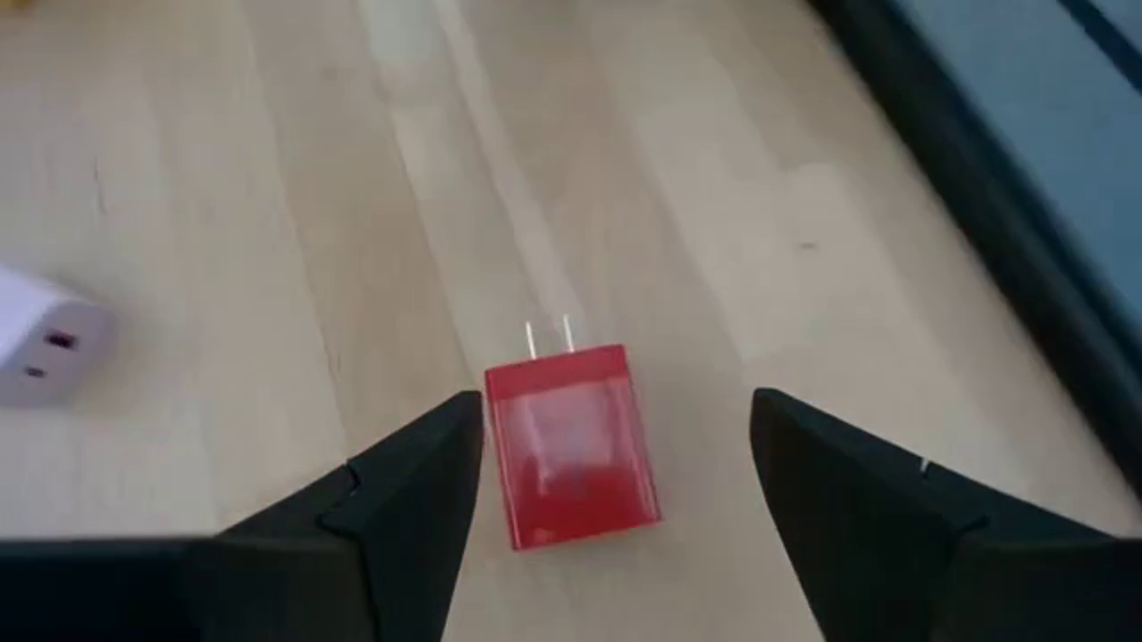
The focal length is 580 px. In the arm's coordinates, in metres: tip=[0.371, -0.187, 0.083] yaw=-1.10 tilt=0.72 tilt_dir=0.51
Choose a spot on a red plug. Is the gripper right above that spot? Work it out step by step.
Red plug: pixel (570, 444)
Spot straight below the gripper: (612, 460)
Offset right in the image ~ -0.013 m
Offset up in the image ~ 0.005 m
Image right, in the arm's axes = (cos(yaw), sin(yaw)) = (cos(-1.10), sin(-1.10)) = (0.454, -0.891)
Image up, in the arm's axes = (-sin(yaw), cos(yaw)) = (0.891, 0.454)
Move = offset right * image right + offset up * image up = -0.013 * (0.454, -0.891) + 0.005 * (0.891, 0.454) = (-0.001, 0.014) m
New position = tip + move = (0.371, -0.187) + (-0.001, 0.014) = (0.370, -0.173) m
Distance to move = sqrt((-0.001)**2 + 0.014**2) = 0.014 m
Lined up (within 0.02 m)? 0.014 < 0.02, so yes
